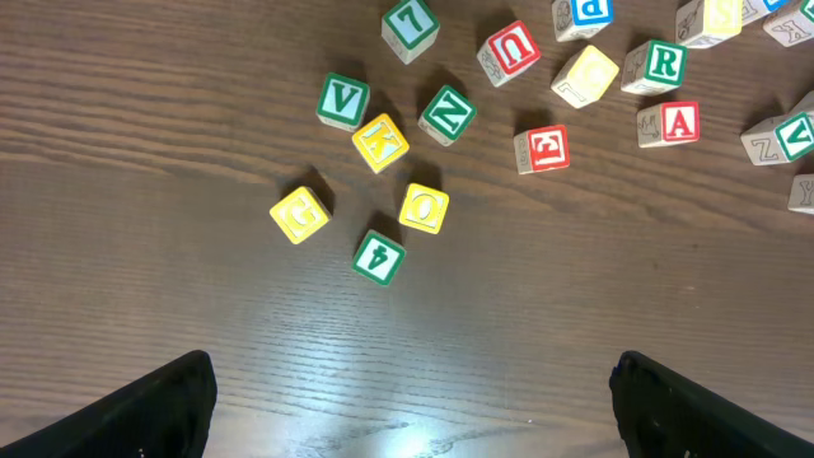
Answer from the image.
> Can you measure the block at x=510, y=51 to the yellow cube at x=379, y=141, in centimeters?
About 11.3 cm.
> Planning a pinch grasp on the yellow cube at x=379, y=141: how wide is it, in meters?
Around 0.030 m across.
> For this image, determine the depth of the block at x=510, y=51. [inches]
Somewhere near 11.4 in.
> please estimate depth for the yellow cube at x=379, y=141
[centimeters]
It's about 28.6 cm away.
